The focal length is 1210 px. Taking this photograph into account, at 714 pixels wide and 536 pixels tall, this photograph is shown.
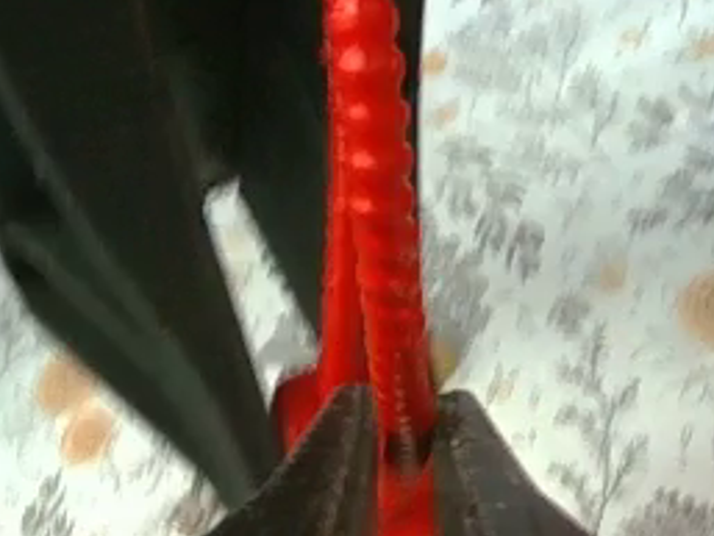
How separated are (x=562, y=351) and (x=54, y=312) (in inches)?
11.81

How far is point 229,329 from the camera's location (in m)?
0.174

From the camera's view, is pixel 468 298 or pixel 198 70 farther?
pixel 468 298

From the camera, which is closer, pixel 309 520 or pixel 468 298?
pixel 309 520

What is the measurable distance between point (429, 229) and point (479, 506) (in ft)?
1.464

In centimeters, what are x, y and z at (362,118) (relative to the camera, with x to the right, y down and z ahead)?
(0.1, -1.7, 13.3)

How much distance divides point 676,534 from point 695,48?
253mm

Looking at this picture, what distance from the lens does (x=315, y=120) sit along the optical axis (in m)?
0.184

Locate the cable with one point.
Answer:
(362, 145)

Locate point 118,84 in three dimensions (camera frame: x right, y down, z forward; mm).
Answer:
(-30, -23, 154)

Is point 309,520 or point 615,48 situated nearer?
point 309,520

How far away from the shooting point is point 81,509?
1.704 feet

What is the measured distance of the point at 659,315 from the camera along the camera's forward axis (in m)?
0.471

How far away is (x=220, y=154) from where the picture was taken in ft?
0.706

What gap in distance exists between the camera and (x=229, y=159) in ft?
0.717

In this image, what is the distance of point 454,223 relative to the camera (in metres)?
0.548

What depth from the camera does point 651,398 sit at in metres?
0.448

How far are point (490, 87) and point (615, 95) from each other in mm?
67
